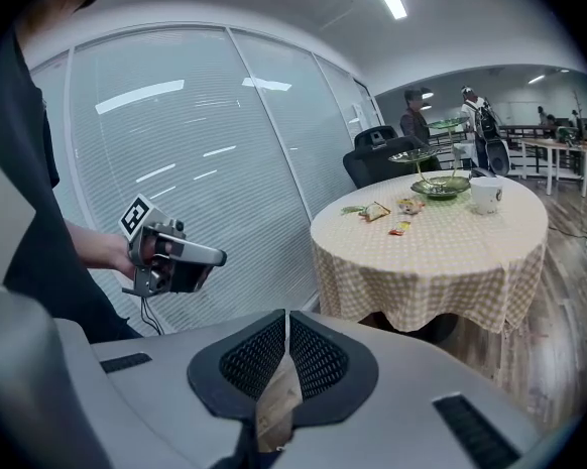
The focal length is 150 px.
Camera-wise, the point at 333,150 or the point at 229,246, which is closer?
The point at 229,246 sits closer.
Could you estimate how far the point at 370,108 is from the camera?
Depth: 2.333 metres.
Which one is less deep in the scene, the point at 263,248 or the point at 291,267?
That's the point at 263,248.
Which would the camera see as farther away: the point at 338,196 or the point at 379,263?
The point at 338,196 is the more distant one.
